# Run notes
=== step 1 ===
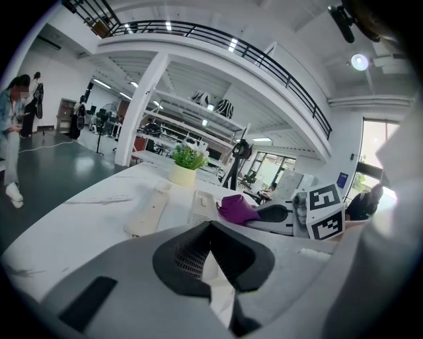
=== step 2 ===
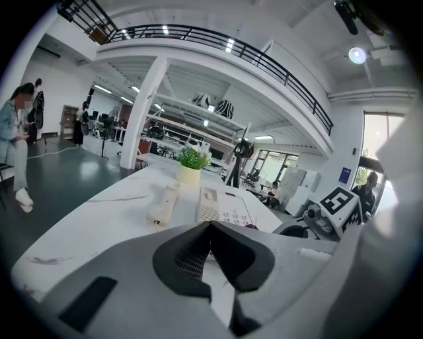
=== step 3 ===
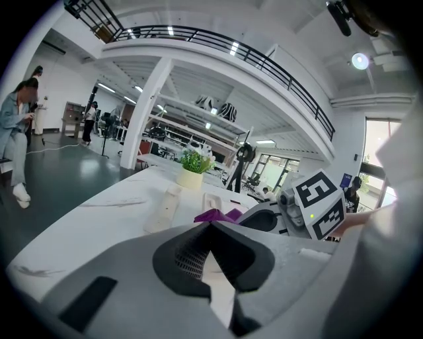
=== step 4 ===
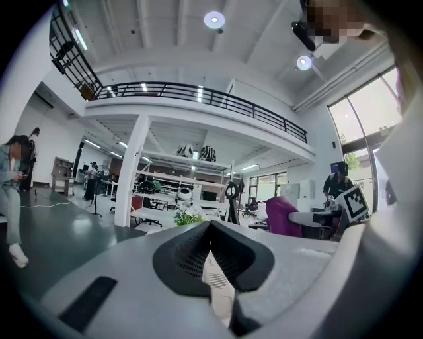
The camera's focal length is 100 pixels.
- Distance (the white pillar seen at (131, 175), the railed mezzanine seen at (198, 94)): 101 in
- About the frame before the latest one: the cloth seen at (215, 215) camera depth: 7 in
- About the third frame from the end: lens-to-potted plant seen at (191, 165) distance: 19 in
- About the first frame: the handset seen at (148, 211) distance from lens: 7 in
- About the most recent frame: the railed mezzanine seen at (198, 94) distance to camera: 92 in
